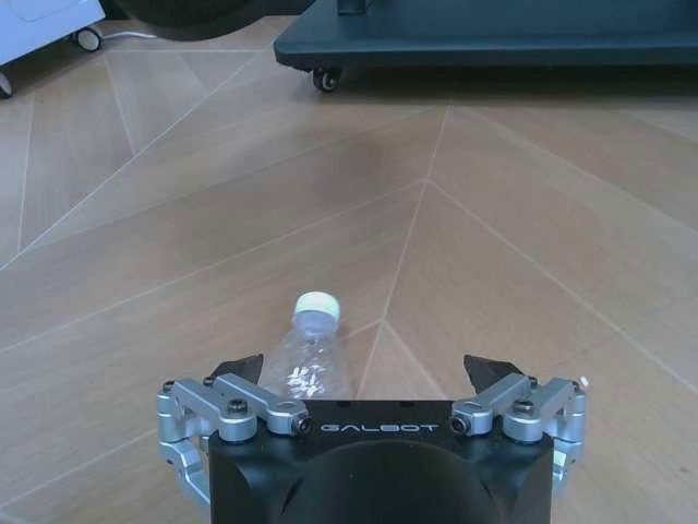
| the point at (75, 88) or the point at (546, 48) in front | point at (546, 48) |
| viewer distance to the point at (560, 235) (inches) | 15.2 |
| nearer to lens (the point at (57, 126) / the point at (326, 329)) | point at (326, 329) |
| nearer item, the point at (244, 111) vs the point at (372, 341) | point at (372, 341) |
